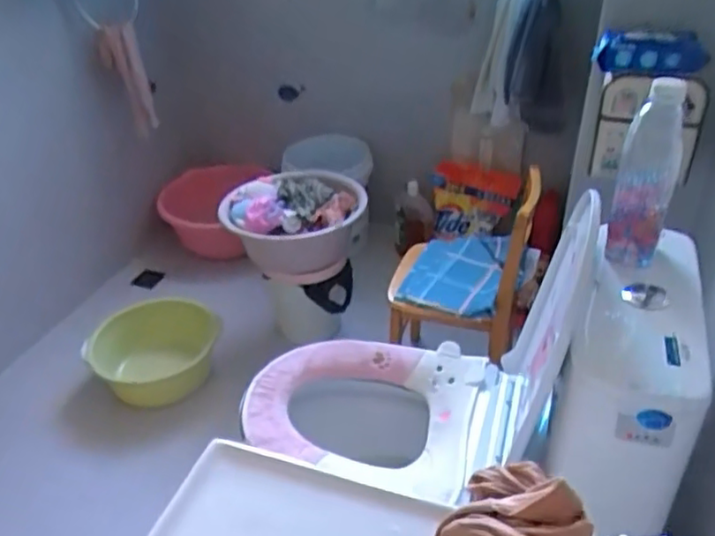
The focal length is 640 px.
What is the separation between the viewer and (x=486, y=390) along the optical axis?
1.208m

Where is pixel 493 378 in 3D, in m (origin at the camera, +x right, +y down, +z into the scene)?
(0.259, 0.211, 1.221)

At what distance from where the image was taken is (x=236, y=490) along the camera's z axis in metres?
0.508

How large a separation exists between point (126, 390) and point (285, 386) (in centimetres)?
70.2

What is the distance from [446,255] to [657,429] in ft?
3.402

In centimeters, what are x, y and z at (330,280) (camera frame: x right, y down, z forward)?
(-8.1, 3.8, 193.1)

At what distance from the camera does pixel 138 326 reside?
1.944 metres

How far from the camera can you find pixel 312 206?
1815mm

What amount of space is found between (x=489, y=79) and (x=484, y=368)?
915mm

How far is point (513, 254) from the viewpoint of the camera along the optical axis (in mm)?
1407

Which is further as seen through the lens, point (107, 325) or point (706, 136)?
point (107, 325)

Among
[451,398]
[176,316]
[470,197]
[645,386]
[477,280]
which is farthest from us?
[470,197]

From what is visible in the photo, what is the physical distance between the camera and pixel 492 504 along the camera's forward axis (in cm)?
42.1

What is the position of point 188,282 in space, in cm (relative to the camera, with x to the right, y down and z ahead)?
(-60.9, 5.2, 231.4)

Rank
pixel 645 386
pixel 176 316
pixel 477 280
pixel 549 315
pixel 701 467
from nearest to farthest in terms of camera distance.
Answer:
pixel 645 386 → pixel 701 467 → pixel 549 315 → pixel 477 280 → pixel 176 316

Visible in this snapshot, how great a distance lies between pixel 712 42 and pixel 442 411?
2.639 feet

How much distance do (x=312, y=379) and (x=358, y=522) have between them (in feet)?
2.590

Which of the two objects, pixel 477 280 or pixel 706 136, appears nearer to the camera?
pixel 706 136

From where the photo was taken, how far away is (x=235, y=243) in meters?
2.189

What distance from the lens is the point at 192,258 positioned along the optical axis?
2315 millimetres

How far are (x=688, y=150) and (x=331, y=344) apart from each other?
32.08 inches

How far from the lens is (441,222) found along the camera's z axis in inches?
88.97

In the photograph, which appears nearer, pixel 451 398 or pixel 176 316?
pixel 451 398
